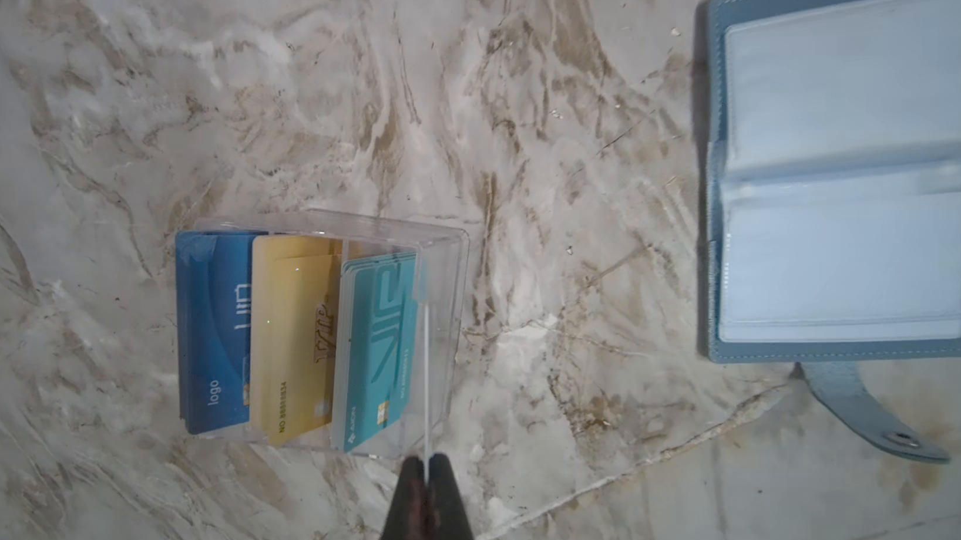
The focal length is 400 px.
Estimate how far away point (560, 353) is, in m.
0.215
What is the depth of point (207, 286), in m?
0.175
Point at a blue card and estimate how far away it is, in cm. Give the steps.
Pixel: (214, 256)
Edges: (212, 429), (219, 232)
Span in the image = √((219 - 212)² + (429 - 232)²) = 197 px
Physical span ≈ 8.9 cm
Distance from the camera = focal length × physical span / span in the image = 400 × 8.9 / 197 = 18.1 cm
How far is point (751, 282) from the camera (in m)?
0.186
